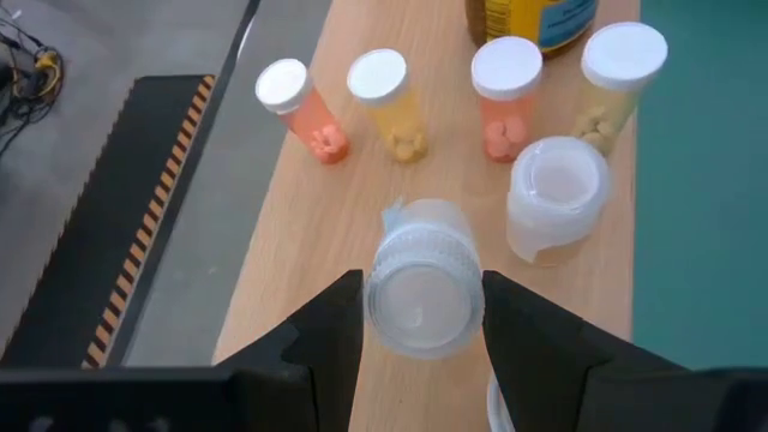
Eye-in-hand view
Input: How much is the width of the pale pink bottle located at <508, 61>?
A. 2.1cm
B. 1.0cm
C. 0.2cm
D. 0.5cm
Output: A. 2.1cm
